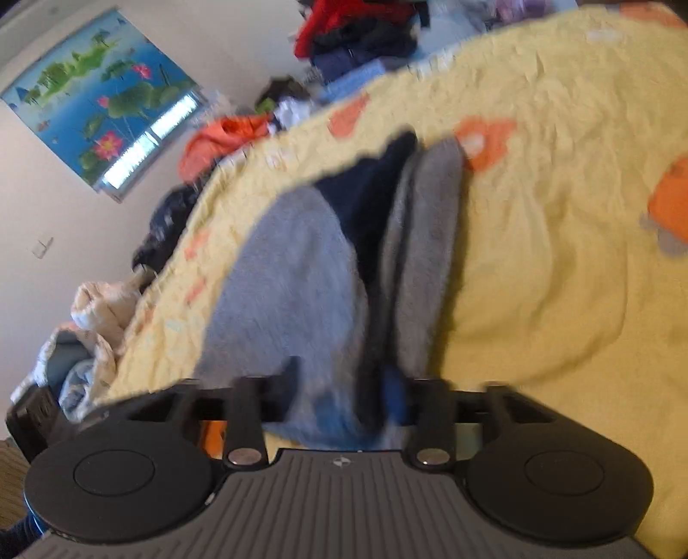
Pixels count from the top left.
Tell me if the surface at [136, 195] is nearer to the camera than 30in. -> No.
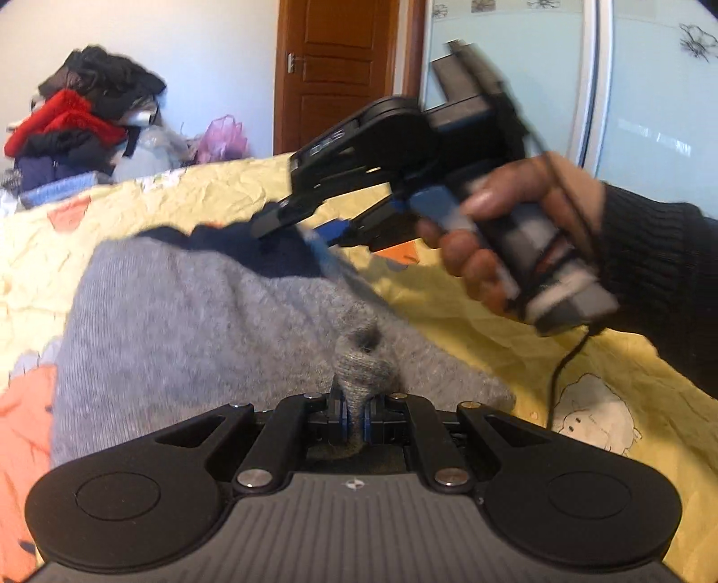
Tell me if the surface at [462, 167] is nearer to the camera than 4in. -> No.
